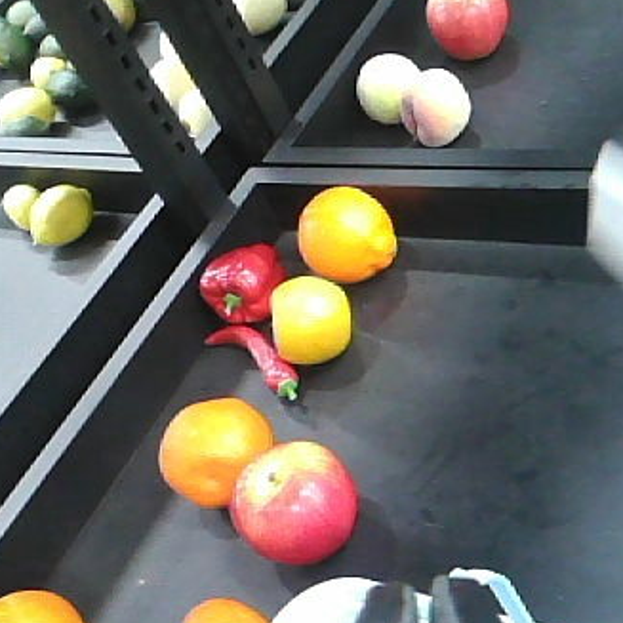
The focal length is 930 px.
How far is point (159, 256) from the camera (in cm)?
105.0
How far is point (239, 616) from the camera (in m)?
0.675
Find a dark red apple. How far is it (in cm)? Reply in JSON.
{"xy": [467, 35], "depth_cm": 110.1}
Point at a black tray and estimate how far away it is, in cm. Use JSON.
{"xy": [505, 402], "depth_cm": 79.6}
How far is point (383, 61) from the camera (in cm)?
108.7
